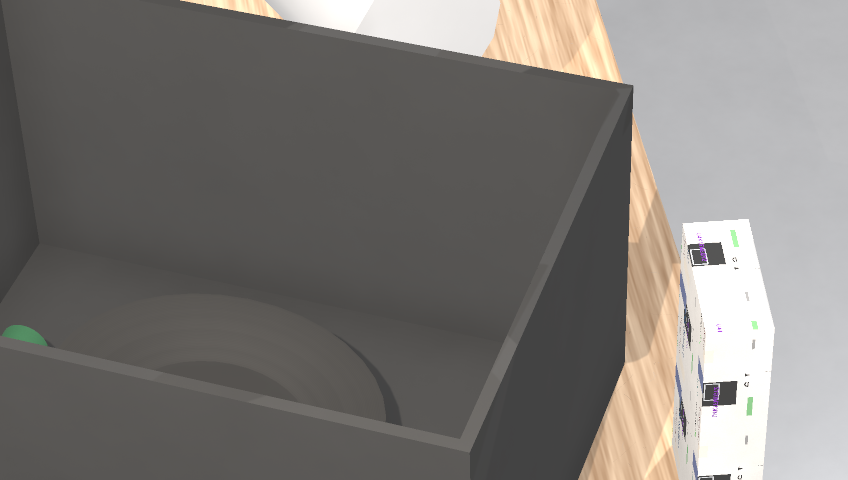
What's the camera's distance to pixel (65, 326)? about 175 centimetres
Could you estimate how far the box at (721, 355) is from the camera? about 149 centimetres
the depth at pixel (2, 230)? about 175 centimetres
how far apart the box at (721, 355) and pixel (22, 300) about 50 centimetres
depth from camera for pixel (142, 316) about 168 centimetres
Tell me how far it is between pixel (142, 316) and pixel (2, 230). about 13 centimetres
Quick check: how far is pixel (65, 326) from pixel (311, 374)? about 18 centimetres
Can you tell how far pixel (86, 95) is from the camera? about 171 centimetres
